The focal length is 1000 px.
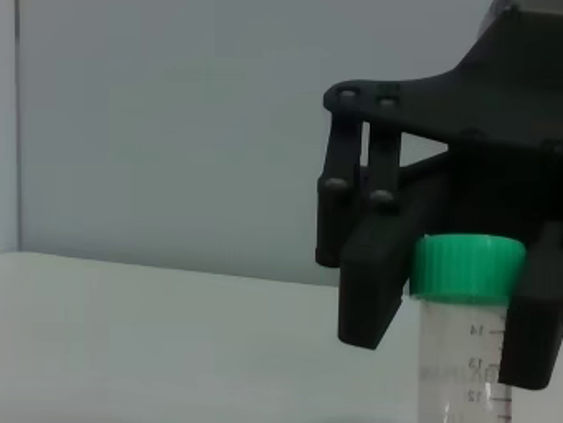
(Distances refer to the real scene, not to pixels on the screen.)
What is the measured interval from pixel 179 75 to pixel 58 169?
133 mm

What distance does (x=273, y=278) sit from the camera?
83.9 centimetres

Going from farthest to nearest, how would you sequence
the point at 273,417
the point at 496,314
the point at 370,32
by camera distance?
the point at 370,32
the point at 273,417
the point at 496,314

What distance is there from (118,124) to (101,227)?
0.090 m

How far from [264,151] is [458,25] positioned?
17.4 cm

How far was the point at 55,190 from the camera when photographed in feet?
2.760

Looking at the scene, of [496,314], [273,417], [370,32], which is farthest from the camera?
[370,32]

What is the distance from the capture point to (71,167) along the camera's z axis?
0.834 meters

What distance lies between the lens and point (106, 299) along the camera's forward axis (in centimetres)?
75.7

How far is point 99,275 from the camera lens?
2.658 feet

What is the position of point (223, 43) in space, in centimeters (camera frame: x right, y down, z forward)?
(-4.5, -13.1, 78.9)

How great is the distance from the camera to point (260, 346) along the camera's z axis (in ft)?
2.282

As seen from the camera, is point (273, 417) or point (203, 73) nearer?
point (273, 417)

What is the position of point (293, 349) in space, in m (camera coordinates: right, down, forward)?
(0.008, 0.096, 0.697)

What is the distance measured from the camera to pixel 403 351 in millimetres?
712

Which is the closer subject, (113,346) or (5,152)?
(113,346)

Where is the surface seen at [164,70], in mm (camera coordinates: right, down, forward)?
(-93, -113, 801)

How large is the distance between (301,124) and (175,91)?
0.104 metres

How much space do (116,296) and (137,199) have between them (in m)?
0.102

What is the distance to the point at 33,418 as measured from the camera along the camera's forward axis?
22.16 inches

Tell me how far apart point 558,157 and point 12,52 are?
62.3 centimetres

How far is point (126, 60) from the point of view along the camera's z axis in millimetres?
802

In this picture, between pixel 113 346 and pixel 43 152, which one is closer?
pixel 113 346
